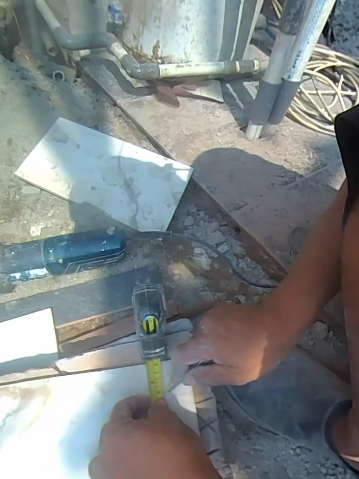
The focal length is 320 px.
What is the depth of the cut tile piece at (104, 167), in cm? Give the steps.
Opposite edges: (37, 144), (177, 206)
Actual size ≈ 28.5 cm
Apparent size = √((177 - 37)² + (206 - 144)²) = 153 px
Depth = focal length · actual size / apparent size = 320 · 28.5 / 153 = 59.6 cm
